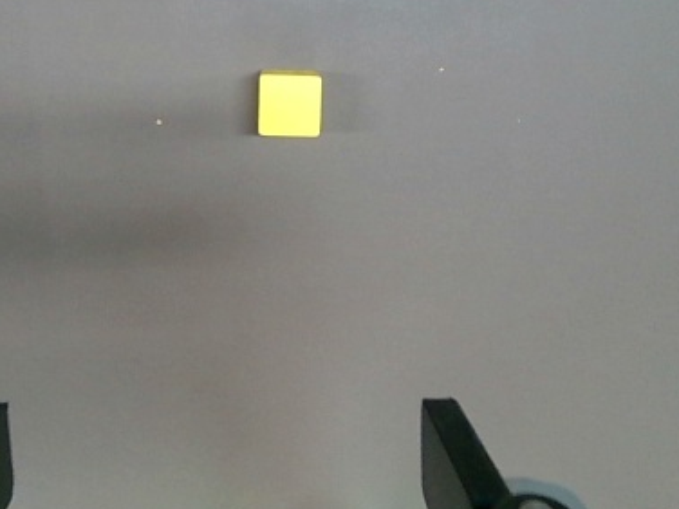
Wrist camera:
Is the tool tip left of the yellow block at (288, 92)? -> yes
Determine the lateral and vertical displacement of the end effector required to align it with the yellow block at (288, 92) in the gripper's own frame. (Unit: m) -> right by 0.035 meters / up by 0.067 meters
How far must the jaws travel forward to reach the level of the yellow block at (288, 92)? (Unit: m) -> about 0.407 meters
